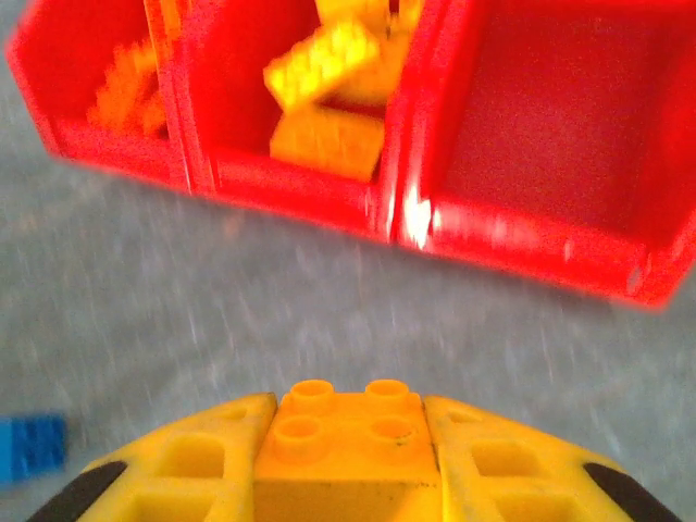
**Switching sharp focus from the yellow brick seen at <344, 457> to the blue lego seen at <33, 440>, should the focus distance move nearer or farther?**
farther

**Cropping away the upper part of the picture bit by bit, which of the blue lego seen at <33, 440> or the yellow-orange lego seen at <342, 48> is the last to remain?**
the blue lego

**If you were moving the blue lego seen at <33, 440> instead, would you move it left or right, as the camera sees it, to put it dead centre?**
right

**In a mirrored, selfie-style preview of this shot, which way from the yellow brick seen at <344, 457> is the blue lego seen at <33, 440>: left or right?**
right

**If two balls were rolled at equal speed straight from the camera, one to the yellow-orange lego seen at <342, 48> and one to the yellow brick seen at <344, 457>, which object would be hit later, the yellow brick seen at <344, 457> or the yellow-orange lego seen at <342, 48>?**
the yellow-orange lego

